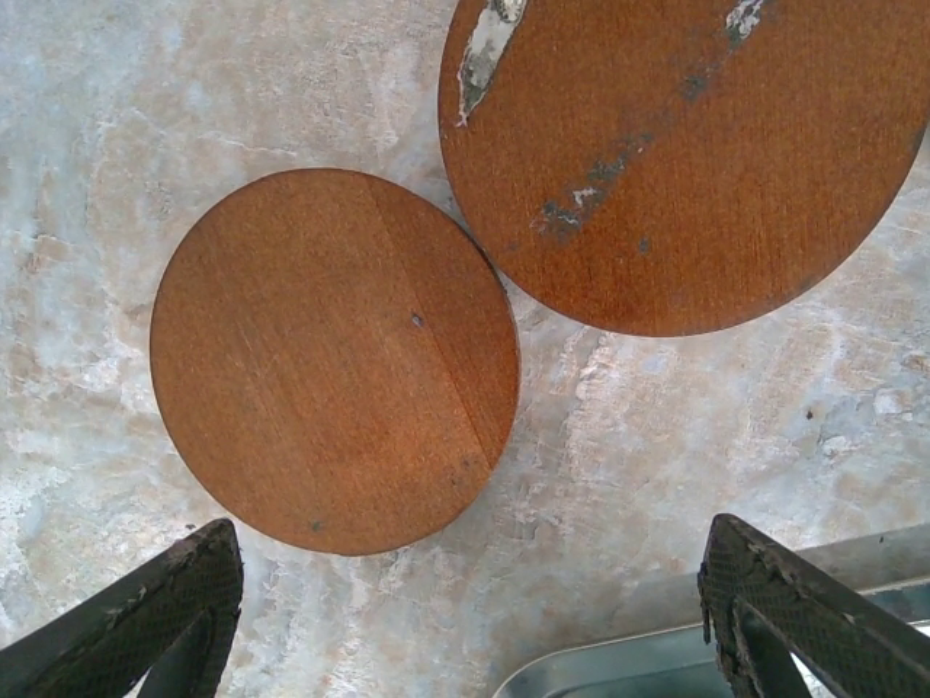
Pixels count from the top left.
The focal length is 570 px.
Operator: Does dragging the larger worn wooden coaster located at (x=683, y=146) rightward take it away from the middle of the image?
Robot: Yes
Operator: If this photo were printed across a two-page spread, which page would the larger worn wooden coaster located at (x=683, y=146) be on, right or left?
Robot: Right
